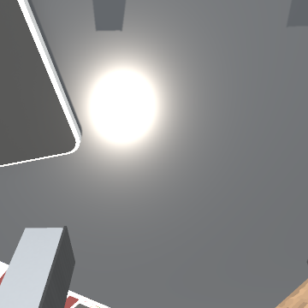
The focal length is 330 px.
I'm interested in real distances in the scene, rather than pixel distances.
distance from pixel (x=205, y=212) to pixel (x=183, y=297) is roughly 0.11 m
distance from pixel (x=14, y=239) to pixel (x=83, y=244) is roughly 0.05 m
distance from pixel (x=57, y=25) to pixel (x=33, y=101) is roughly 0.04 m
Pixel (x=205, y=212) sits 0.24 m from the camera.
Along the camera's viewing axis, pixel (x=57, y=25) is 0.16 m out.
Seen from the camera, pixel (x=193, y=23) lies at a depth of 0.16 m.
